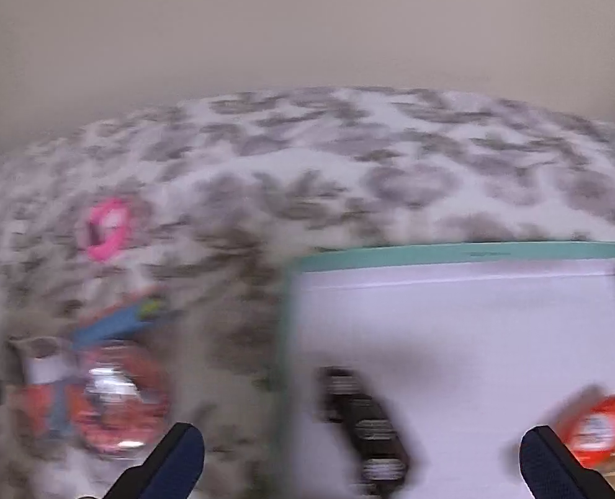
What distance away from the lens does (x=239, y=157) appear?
1.145 ft

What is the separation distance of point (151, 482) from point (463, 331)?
0.184 metres

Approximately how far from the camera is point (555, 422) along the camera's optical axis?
157 mm

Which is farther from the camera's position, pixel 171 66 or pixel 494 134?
pixel 171 66

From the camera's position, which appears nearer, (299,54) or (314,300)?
(314,300)

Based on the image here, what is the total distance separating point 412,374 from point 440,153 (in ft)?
0.632

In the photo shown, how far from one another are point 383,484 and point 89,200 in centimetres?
40.2

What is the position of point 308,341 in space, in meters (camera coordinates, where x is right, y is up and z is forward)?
(0.000, -0.054, 0.219)

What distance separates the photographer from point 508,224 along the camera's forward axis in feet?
0.806

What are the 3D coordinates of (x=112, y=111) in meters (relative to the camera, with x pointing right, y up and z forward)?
(-0.305, 0.225, 0.515)

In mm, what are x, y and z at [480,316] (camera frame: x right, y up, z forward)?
(101, -38, 206)

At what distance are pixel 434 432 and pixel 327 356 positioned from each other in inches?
2.91

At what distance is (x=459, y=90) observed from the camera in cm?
36.5

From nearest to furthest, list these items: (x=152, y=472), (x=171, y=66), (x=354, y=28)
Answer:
(x=152, y=472) < (x=354, y=28) < (x=171, y=66)

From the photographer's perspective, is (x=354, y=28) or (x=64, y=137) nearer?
(x=354, y=28)

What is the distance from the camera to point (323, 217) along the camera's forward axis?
0.279 m

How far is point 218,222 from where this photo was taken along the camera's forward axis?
11.84 inches

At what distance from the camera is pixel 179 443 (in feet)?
0.283

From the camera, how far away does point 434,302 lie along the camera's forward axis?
0.714 feet

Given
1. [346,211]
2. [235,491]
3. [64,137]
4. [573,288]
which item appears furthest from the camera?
[64,137]

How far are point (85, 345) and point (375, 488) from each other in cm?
20.5

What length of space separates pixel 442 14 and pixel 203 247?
1.043 feet

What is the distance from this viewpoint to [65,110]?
53.8 centimetres
